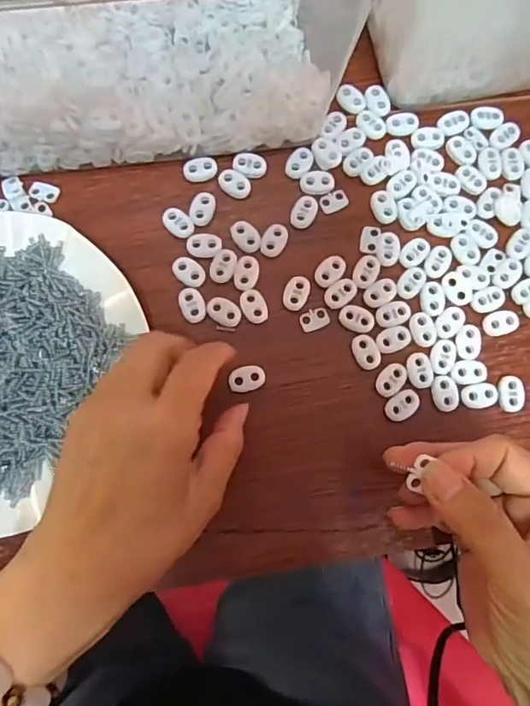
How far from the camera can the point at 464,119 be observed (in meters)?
0.344

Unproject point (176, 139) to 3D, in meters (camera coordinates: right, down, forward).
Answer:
(-0.056, -0.135, 0.317)

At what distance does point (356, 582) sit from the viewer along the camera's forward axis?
400 millimetres

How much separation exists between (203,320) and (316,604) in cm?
24.0

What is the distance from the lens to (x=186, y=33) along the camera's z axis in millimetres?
342

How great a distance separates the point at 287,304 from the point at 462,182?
0.479ft

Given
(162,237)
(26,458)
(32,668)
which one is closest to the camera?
(32,668)

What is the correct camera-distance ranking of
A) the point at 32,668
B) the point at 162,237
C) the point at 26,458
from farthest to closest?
1. the point at 162,237
2. the point at 26,458
3. the point at 32,668

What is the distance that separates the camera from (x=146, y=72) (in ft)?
1.047

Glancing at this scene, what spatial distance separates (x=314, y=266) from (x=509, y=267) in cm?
12.8

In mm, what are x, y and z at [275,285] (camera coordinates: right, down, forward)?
(7, -44, 324)

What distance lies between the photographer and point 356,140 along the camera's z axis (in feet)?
1.117

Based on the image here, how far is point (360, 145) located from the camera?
34.0cm

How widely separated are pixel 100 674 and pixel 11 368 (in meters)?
0.268

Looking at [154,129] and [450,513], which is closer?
[450,513]

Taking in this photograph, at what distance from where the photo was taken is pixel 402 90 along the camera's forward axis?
33.9cm

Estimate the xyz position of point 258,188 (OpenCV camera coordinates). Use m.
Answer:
(-0.004, -0.110, 0.335)

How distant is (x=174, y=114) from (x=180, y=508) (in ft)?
0.784

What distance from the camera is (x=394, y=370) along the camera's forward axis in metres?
0.316

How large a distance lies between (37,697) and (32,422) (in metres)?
0.140

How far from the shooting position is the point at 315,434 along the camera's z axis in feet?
1.029

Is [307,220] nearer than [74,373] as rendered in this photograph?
No

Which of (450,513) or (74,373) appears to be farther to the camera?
(74,373)
